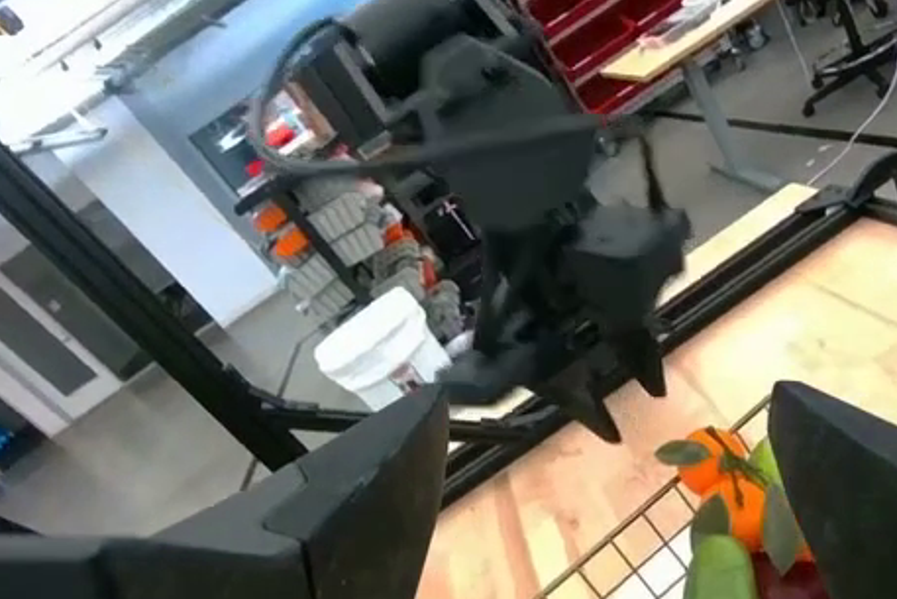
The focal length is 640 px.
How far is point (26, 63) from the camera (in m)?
3.878
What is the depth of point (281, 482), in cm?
6.9
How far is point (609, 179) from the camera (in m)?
4.028
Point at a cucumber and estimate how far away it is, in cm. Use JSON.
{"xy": [721, 588], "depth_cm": 30.2}
